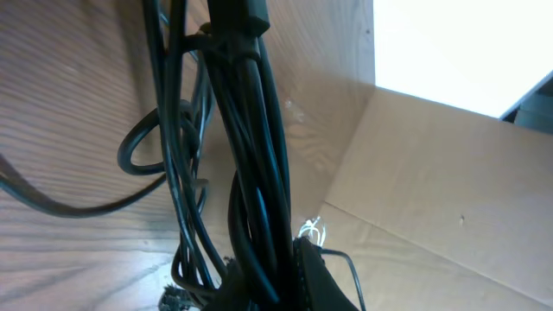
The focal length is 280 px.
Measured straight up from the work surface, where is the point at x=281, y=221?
approximately 0.146 m
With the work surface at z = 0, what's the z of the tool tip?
approximately 0.147 m
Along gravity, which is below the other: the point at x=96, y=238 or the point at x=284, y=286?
the point at x=96, y=238
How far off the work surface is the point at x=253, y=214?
approximately 0.138 m
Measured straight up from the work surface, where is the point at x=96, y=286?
approximately 0.000 m
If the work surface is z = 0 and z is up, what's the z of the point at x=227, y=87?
approximately 0.115 m
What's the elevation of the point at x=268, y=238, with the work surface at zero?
approximately 0.145 m
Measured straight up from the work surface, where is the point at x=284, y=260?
approximately 0.151 m
